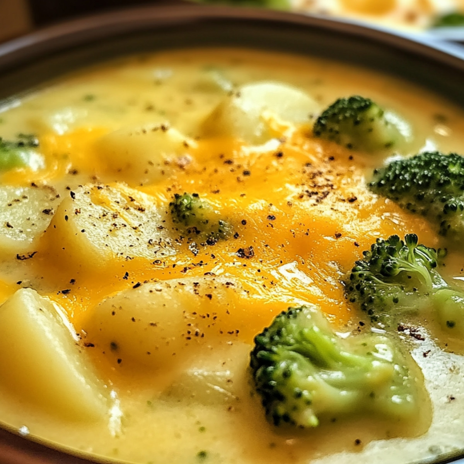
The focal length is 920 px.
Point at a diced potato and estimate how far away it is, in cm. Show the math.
Location: (166, 321)
Opposite edges: (88, 338), (245, 304)
Apparent size = sqrt((245 - 88)^2 + (338 - 304)^2) = 161 px
True size ≈ 3.9 cm
Depth = focal length * true size / apparent size = 920 * 3.9 / 161 = 22.3 cm
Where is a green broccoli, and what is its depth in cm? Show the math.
Location: (328, 372)
Opposite edges: (251, 357), (417, 390)
Apparent size = sqrt((417 - 251)^2 + (390 - 357)^2) = 169 px
True size ≈ 3.9 cm
Depth = focal length * true size / apparent size = 920 * 3.9 / 169 = 21.2 cm
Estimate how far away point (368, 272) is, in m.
0.23
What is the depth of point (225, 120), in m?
0.29
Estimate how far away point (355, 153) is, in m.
0.28
